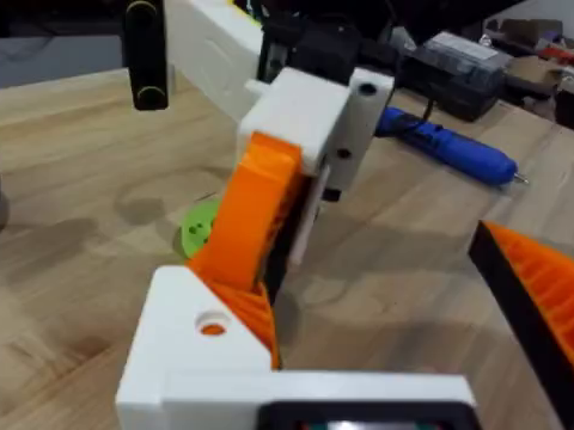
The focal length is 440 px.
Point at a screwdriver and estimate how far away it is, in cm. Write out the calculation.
Pixel: (476, 159)
Opposite edges: (447, 164), (460, 135)
Size in pixels = √((460 − 447)² + (164 − 135)²) = 32 px
Actual size ≈ 4.4 cm
Depth = focal length × actual size ÷ size in pixels = 440 × 4.4 ÷ 32 = 60.5 cm
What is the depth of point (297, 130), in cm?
16.1
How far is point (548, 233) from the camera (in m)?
0.534
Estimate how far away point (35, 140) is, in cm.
48.3
